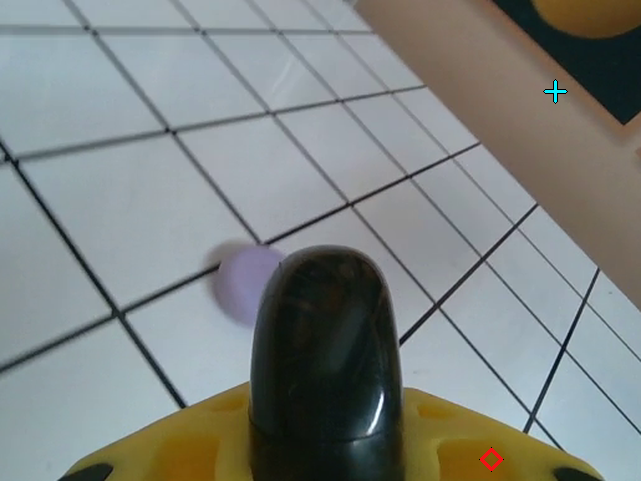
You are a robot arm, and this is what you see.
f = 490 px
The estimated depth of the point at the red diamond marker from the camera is 6.8 cm.
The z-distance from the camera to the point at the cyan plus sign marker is 60.0 cm.
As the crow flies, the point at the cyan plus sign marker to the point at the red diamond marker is 63.3 cm.
